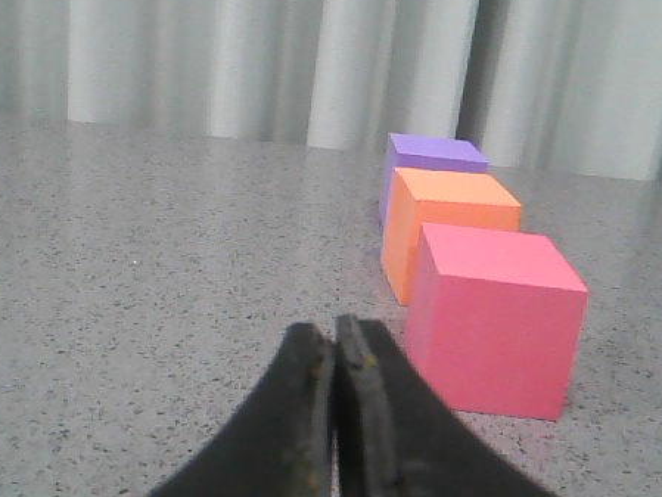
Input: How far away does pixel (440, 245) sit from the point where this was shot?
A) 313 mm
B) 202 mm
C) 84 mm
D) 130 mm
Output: A) 313 mm
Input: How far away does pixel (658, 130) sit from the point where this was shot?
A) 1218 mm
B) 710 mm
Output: B) 710 mm
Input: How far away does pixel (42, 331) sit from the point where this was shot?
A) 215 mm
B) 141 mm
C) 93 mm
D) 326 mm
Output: D) 326 mm
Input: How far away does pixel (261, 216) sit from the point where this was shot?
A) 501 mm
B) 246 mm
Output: A) 501 mm
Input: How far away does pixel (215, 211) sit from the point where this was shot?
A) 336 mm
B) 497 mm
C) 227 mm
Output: B) 497 mm
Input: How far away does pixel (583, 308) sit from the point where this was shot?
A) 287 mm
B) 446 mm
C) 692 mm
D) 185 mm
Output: A) 287 mm
